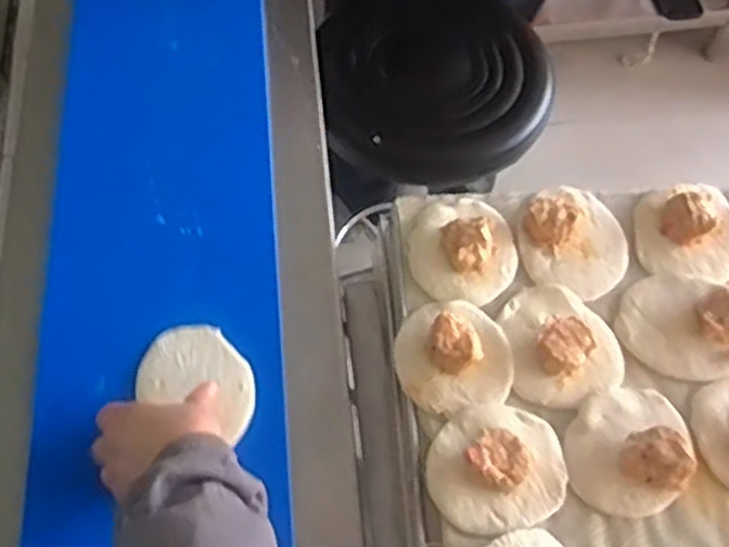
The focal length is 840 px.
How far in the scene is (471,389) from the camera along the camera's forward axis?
652mm

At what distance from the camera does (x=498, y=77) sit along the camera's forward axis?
3.681 ft

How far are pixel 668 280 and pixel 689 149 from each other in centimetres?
139.2

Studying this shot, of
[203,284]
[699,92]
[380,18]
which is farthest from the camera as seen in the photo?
[699,92]

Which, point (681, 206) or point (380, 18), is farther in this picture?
point (380, 18)

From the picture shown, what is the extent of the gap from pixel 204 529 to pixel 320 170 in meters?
0.43

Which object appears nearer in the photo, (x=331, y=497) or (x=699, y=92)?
(x=331, y=497)

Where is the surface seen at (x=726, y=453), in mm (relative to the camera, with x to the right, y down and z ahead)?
(265, 131, 639)

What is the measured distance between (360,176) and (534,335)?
439 mm

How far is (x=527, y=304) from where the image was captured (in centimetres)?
69.8

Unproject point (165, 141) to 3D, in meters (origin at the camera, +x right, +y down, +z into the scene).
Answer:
(-0.189, -0.125, 0.784)

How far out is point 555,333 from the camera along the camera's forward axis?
2.168 ft

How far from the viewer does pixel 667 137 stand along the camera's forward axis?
1990 millimetres

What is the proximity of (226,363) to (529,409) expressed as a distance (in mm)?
241

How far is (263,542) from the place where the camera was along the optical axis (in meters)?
0.46

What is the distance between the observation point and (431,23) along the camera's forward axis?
1.10 metres

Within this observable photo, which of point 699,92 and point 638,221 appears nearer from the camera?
point 638,221

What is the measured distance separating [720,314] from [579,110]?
139.6cm

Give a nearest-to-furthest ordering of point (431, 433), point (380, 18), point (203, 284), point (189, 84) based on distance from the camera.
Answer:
point (431, 433), point (203, 284), point (189, 84), point (380, 18)

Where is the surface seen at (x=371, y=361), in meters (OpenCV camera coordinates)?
(0.005, 0.073, 0.699)

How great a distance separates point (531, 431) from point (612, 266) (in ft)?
0.55

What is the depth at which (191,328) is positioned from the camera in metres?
0.70

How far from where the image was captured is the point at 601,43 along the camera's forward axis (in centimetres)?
193.1
